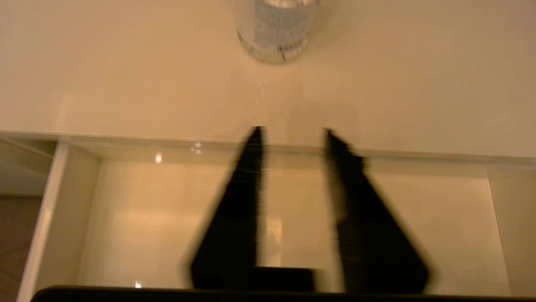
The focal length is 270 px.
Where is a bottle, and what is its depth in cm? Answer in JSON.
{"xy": [274, 20], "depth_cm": 21.7}
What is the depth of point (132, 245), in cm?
31.9
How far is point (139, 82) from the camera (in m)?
0.237
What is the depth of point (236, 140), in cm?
23.0
